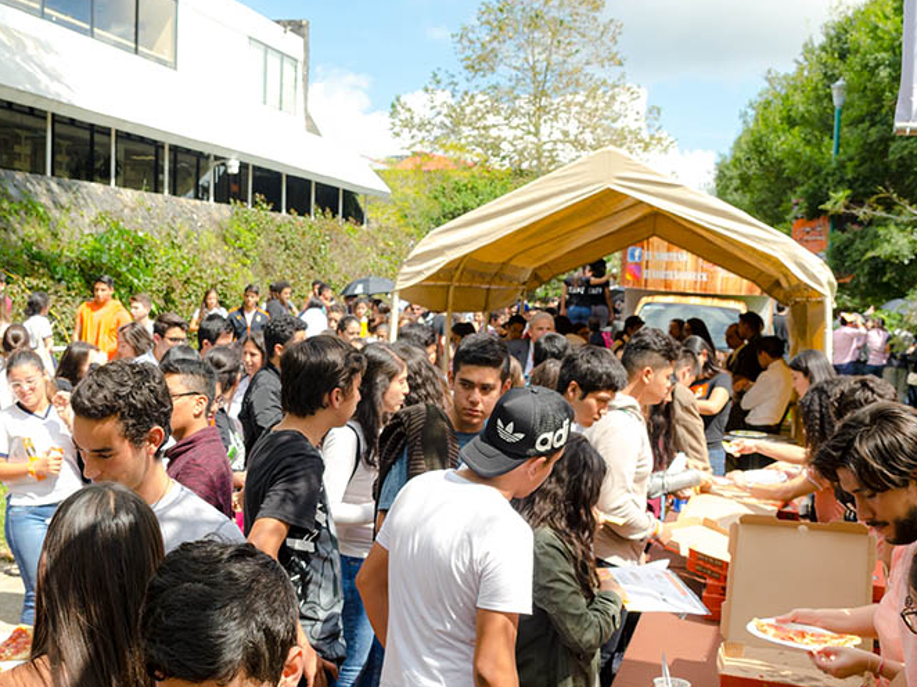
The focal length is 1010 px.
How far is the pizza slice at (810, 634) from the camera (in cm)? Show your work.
Endpoints: (747, 623), (859, 645)
True span ≈ 36.7 cm
Span in the image = √((859 - 747)² + (645 - 623)²) = 114 px
Depth = focal length · true span / span in the image = 1010 · 36.7 / 114 = 325.1 cm
